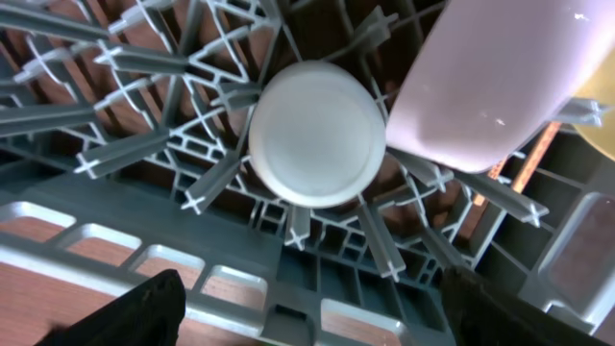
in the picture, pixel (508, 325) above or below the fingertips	below
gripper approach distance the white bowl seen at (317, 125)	2 in
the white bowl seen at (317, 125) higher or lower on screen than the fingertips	higher
